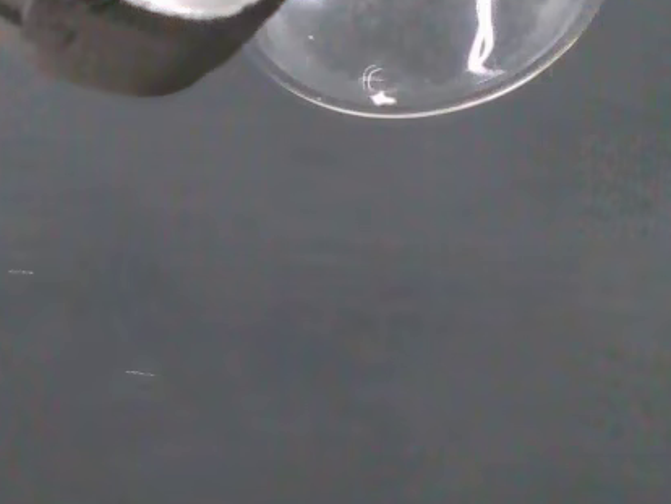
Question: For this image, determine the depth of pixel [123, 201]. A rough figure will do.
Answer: 322 mm

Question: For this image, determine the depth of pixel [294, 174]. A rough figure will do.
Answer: 319 mm

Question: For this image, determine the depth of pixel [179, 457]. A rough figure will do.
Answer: 270 mm

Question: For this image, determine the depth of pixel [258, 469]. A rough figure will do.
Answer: 265 mm

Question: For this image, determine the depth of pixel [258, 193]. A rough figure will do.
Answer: 316 mm

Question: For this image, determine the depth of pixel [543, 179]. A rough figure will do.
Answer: 305 mm

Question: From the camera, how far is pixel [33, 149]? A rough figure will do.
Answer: 340 mm

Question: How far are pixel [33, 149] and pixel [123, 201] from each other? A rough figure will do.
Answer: 45 mm

